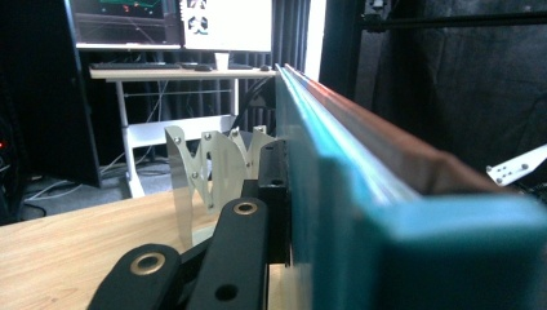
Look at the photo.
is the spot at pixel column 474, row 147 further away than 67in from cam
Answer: no
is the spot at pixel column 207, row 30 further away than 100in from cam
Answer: no
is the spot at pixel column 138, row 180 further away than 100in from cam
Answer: no
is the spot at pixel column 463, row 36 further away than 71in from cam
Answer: no
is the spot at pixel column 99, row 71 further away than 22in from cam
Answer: yes
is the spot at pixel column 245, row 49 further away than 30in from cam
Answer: yes
